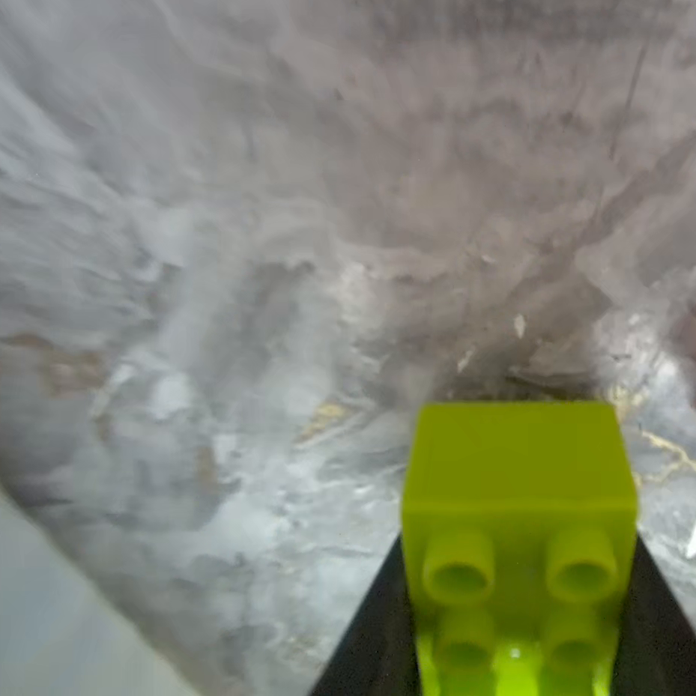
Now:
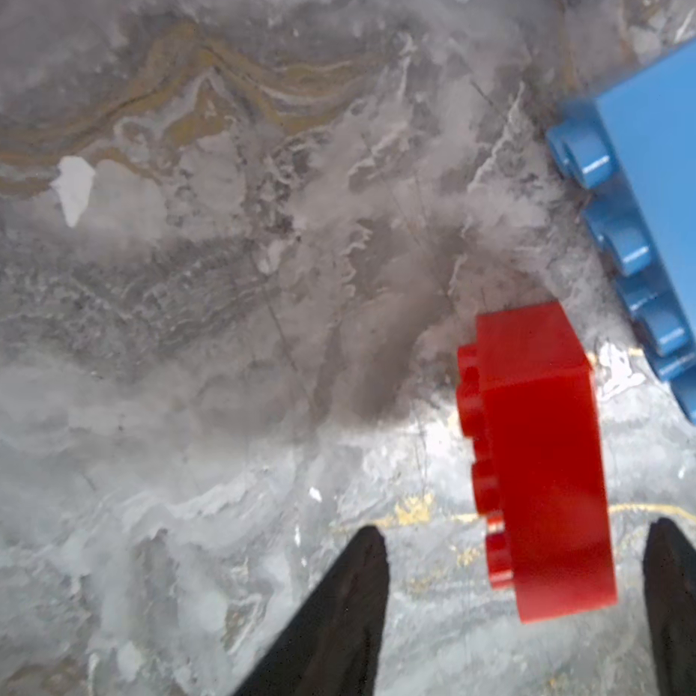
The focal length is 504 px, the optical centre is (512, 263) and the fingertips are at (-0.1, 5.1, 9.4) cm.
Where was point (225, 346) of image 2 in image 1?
[549, 67]
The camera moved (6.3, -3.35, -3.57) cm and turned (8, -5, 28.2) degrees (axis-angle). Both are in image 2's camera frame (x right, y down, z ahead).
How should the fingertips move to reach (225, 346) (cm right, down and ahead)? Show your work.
In image 1: (549, 67)
Lens distortion: small
With the camera's turn undone = (549, 67) rotated by (-8, 5, -28.2) degrees = (512, 137)
Parallax in x = 512 − 225 = 287 px
Pixels from centre = 512 − 512 = 0 px
Depth = (focal length × move right − pixels from centre × move ahead) ÷ parallax = (504 × 6.3 − 0 × (-3.57)) ÷ 287 = (3175.2 − 0) ÷ 287 = 3175.2 ÷ 287 = 11.1 cm
Right of the camera = (x − centre x) × depth ÷ focal length = (225 − 512) × 11.1 ÷ 504 = -6.3 cm
Down from the camera = (y − centre y) × depth ÷ focal length = (346 − 263) × 11.1 ÷ 504 = 1.8 cm
From the fingertips = (right, down, depth) − fingertips = (-6.3, 1.8, 11.1) − (-0.1, 5.1, 9.4) = (-6.2, -3.3, 1.7) cm
Between the fingers? no
